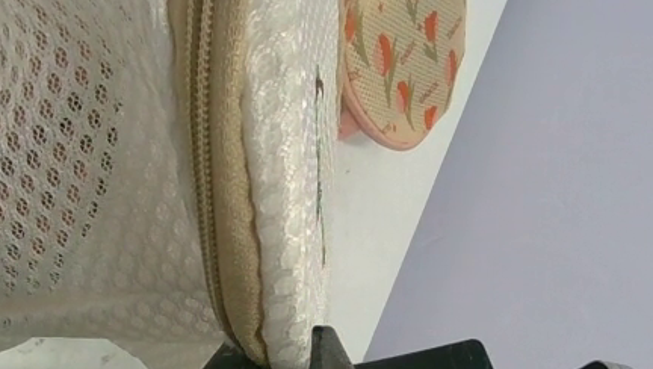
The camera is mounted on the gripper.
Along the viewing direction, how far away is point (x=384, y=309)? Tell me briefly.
Roughly 81.6 cm.

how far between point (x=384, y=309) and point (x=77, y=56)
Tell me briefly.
approx 71.6 cm

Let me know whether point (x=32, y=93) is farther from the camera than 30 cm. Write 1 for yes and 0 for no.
0

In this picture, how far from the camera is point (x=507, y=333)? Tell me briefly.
Depth: 75.2 cm.

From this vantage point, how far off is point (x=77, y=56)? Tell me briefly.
Around 13.5 cm.

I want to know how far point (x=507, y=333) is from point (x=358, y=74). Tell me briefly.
That's roughly 41.8 cm.

